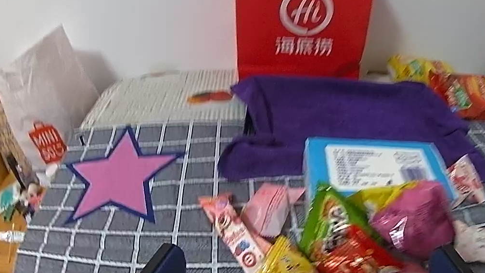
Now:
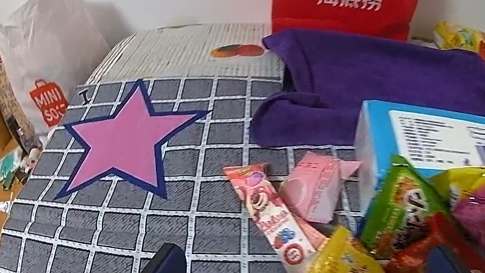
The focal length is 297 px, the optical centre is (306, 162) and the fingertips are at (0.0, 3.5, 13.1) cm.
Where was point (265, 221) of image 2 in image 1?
[228, 236]
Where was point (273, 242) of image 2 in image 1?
[234, 252]
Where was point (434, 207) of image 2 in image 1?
[353, 219]
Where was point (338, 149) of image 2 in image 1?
[290, 179]
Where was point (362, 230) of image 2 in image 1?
[301, 240]
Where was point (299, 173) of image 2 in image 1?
[255, 199]
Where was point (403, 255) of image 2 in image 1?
[331, 257]
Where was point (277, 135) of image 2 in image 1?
[241, 170]
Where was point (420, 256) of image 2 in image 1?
[343, 257]
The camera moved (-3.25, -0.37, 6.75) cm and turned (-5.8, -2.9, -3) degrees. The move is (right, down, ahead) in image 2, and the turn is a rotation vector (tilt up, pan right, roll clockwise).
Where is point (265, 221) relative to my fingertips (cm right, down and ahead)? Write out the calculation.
Match in image 1: (228, 236)
Lens distortion: too large to triangulate
Depth by eye ≈ 20.5 cm
Right of the camera = (x - centre x) · depth / focal length = (265 - 306) · 20.5 / 297 = -2.8 cm
Down from the camera = (y - centre y) · depth / focal length = (221 - 162) · 20.5 / 297 = 4.1 cm
From the fingertips = (right, down, depth) - fingertips = (-2.8, 4.1, 20.5) - (0.0, 3.5, 13.1) = (-2.8, 0.6, 7.4) cm
Between the fingers? no
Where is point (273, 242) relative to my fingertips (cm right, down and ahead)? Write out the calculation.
Match in image 1: (234, 252)
Lens distortion: too large to triangulate
Depth by eye ≈ 19.6 cm
Right of the camera ≈ -2.3 cm
Down from the camera ≈ 5.5 cm
From the fingertips = (right, down, depth) - fingertips = (-2.3, 5.5, 19.6) - (0.0, 3.5, 13.1) = (-2.3, 2.0, 6.5) cm
Between the fingers? no
